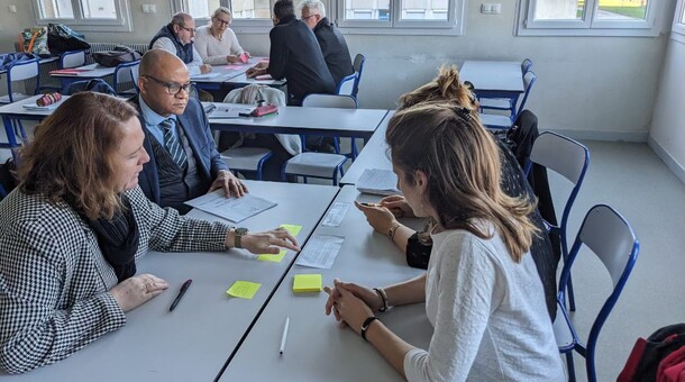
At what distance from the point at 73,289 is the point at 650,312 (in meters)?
2.48

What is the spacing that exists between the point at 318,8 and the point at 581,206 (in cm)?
292

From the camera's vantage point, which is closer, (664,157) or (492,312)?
(492,312)

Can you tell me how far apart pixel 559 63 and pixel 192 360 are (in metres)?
5.10

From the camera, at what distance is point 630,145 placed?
5195 millimetres

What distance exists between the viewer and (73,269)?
50.3 inches

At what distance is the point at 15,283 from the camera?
45.1 inches

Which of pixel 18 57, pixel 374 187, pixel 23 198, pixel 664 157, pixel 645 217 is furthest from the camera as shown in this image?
pixel 18 57

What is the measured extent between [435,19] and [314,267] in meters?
4.62

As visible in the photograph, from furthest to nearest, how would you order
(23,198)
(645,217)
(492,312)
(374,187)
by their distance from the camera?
(645,217) → (374,187) → (23,198) → (492,312)

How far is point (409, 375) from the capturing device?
1086 millimetres

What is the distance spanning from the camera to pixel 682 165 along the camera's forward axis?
4.26m

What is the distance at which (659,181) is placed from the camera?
4215 mm

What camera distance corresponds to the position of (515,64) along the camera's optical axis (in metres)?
5.20

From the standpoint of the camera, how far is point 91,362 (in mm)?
1182

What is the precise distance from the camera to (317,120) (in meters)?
3.29

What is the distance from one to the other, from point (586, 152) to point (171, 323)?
1697 millimetres

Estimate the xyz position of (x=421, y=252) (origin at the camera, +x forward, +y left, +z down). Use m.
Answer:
(1.54, -0.23, 0.18)

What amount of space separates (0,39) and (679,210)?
784 cm

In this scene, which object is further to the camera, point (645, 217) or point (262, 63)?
point (262, 63)

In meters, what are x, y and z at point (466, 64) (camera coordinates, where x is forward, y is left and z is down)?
(5.21, -1.20, -1.22)

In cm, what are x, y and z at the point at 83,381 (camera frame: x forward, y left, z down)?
(112, 54, 40)

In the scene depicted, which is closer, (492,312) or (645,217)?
(492,312)
